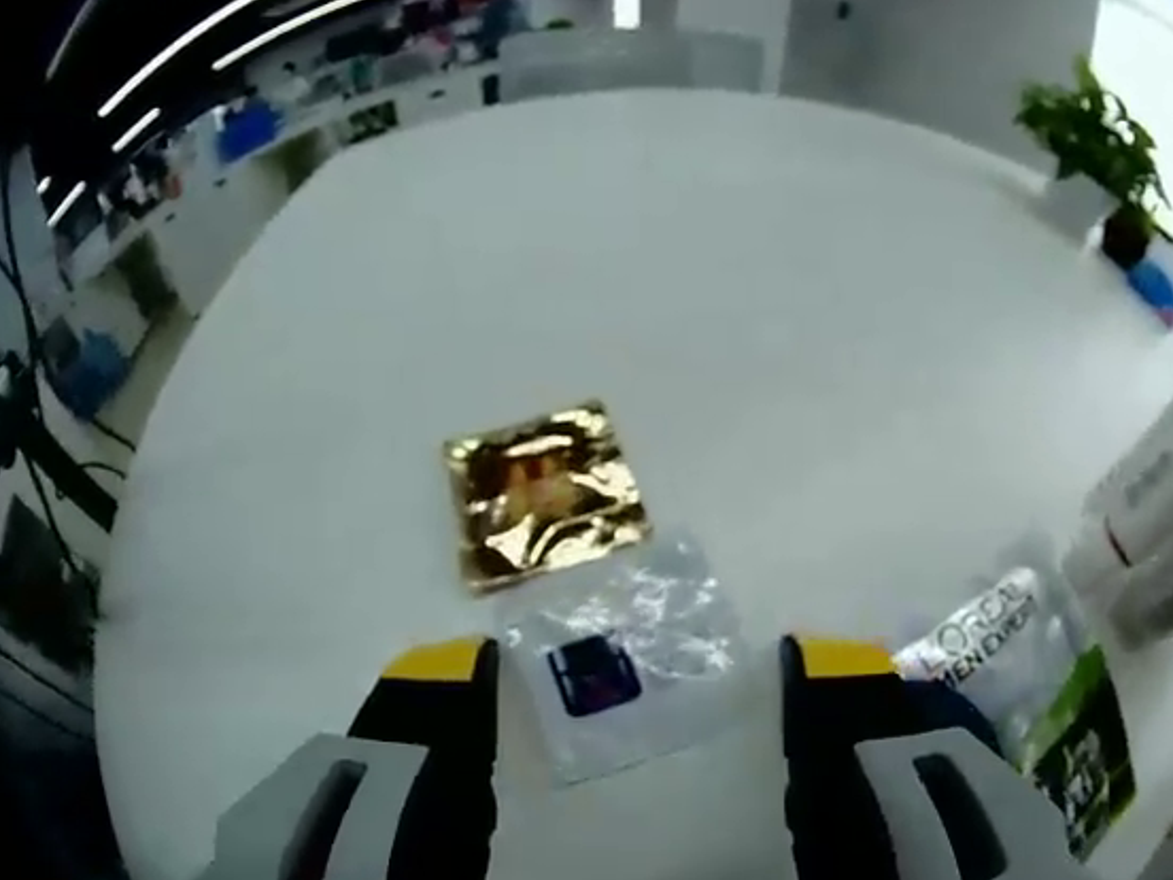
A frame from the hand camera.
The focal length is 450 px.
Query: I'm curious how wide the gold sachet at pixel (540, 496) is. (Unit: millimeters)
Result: 63 millimeters
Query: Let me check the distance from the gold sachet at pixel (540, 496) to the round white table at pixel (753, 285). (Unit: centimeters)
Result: 16.3 centimeters
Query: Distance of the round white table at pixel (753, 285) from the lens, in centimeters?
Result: 22.9 centimeters
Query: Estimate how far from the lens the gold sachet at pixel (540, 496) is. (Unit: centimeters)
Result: 15.4 centimeters
